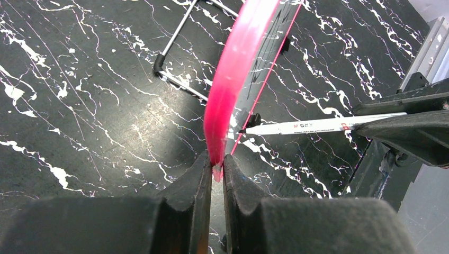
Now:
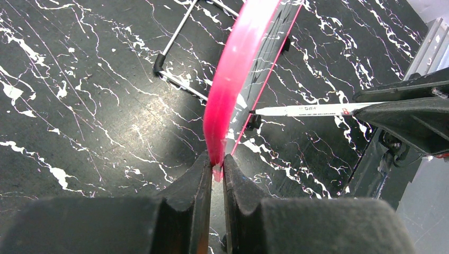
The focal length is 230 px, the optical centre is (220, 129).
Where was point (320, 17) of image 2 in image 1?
[320, 16]
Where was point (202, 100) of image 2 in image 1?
[202, 100]
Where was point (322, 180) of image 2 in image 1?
[322, 180]
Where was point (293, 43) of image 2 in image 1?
[292, 43]
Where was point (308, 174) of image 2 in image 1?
[308, 174]
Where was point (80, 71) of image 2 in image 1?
[81, 72]
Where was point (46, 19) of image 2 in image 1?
[47, 20]
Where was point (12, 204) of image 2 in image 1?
[13, 203]
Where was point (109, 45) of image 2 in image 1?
[109, 46]
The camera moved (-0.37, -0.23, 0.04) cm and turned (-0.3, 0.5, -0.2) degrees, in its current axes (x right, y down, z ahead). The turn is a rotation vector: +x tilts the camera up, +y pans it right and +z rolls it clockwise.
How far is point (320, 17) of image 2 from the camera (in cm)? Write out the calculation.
Same point in image 1: (320, 16)
Lens distortion: small
With the camera's turn undone = (320, 16) rotated by (0.3, -0.5, 0.2) degrees = (318, 15)
Shift in x = 318 - 320 = -2 px, too small to triangulate
Estimated depth ≈ 42.8 cm
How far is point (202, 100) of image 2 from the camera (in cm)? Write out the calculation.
Same point in image 1: (202, 100)
Lens distortion: small
With the camera's turn undone = (202, 100) rotated by (0.3, -0.5, 0.2) degrees = (200, 99)
Shift in x = 200 - 202 = -2 px, too small to triangulate
Estimated depth ≈ 32.9 cm
